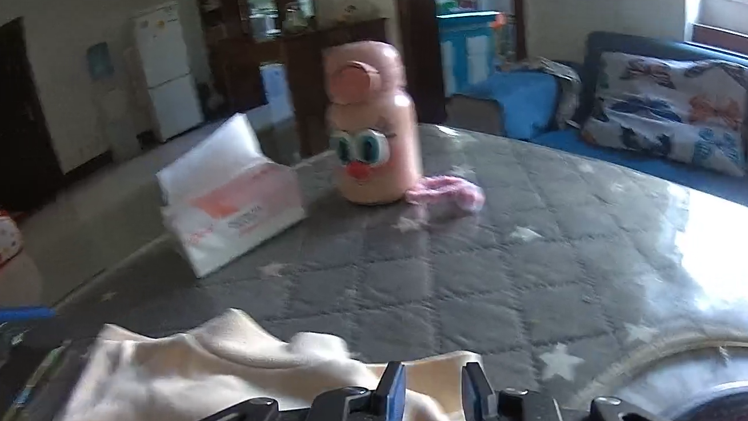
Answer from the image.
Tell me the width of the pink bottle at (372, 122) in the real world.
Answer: 8.1 centimetres
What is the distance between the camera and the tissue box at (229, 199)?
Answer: 33.0 centimetres
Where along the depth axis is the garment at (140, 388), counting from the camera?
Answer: 20.4 centimetres
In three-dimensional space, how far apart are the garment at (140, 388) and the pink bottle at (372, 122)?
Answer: 27.8 centimetres
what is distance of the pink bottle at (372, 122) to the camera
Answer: 35.3 centimetres
